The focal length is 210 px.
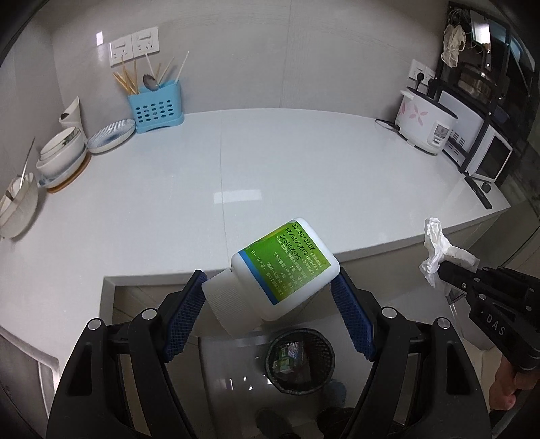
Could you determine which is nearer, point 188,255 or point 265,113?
point 188,255

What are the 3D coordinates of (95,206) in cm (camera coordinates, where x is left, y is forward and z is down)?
(36.3, 32.5, -3.3)

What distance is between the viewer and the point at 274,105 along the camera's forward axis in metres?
0.627

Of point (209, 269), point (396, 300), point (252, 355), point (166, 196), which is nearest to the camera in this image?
point (209, 269)

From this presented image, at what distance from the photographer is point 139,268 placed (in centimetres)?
25.9

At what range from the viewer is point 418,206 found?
1.265 ft

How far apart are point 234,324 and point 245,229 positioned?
8.91 inches

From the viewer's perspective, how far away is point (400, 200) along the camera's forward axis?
0.389 meters

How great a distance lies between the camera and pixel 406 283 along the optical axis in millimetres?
824

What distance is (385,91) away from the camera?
1.977 feet

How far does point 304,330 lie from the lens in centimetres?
74.6

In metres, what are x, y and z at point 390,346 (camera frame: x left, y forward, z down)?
(-0.043, 0.053, 0.044)

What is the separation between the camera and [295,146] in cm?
48.1

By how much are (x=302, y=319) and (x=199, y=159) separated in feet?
2.462

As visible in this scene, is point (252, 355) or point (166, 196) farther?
point (252, 355)

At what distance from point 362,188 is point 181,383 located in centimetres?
76.8

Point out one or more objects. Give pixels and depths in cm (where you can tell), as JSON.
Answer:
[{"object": "microwave rack", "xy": [479, 141]}, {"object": "tissue", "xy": [439, 250], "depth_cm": 13.9}, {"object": "white plastic bottle", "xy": [280, 270], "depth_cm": 10.0}, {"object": "black mesh bin", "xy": [300, 361]}]

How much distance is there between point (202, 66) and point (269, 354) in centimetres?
101.6
